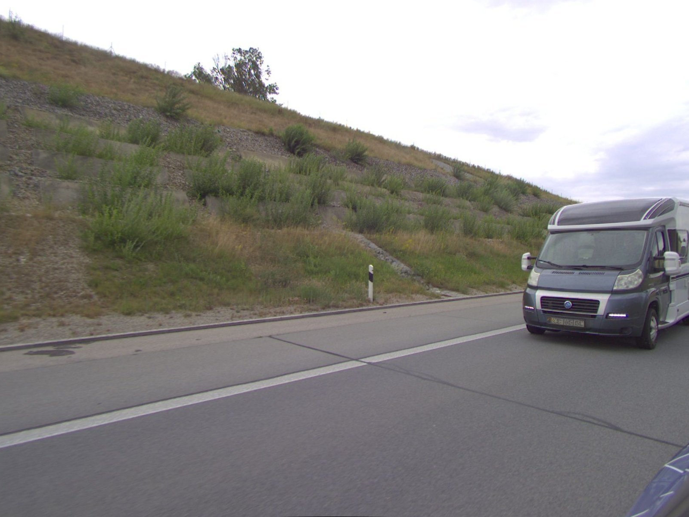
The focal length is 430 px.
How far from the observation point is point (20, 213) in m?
11.3

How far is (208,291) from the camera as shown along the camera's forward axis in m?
11.1

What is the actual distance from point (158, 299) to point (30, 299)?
2444mm

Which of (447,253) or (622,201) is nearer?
(622,201)

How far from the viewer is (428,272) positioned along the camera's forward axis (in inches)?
684

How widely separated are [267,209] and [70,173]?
26.0ft

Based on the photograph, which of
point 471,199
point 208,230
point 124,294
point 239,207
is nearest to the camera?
point 124,294

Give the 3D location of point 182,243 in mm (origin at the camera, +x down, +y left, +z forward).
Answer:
(-446, 4905, 12852)

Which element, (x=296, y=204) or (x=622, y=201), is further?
(x=296, y=204)

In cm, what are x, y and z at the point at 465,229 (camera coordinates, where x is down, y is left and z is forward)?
(-170, -747, 2655)

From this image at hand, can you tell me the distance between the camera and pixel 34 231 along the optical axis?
10.5 meters

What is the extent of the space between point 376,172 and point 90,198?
22996mm

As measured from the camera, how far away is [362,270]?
49.9 feet

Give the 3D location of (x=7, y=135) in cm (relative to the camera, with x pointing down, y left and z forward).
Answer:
(-485, 1382, 1716)

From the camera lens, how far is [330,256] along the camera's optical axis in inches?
614

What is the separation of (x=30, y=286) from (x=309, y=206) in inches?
461

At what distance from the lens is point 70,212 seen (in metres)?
12.1

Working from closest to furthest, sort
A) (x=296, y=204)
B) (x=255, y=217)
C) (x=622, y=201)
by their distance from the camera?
(x=622, y=201) → (x=255, y=217) → (x=296, y=204)

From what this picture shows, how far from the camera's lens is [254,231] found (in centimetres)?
1583

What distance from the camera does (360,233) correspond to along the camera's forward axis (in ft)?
65.9

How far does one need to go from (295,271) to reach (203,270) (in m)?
3.01

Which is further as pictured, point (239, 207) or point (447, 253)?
point (447, 253)

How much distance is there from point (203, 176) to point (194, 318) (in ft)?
35.6
